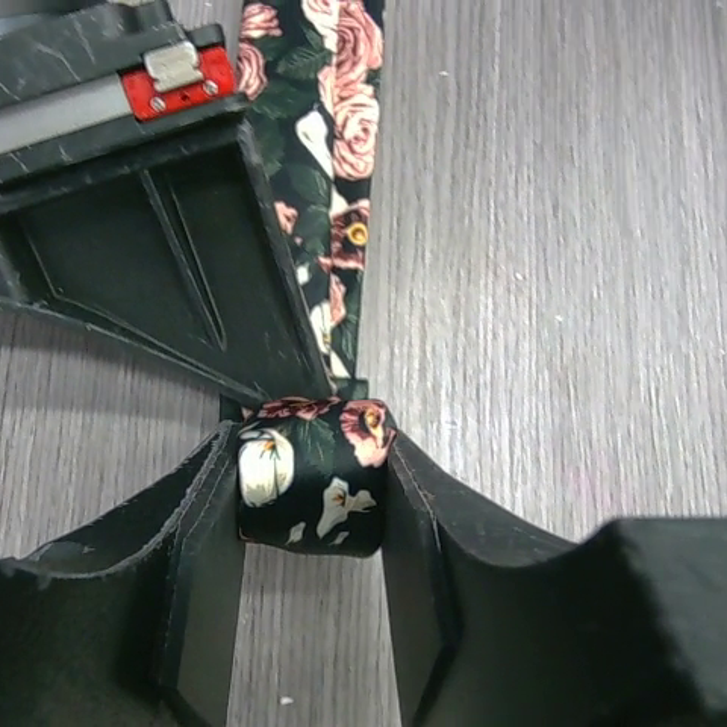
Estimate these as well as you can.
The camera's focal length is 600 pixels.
How much distance separates the camera from the small roll?
Options: 0.06 metres | 0.13 metres
0.13 metres
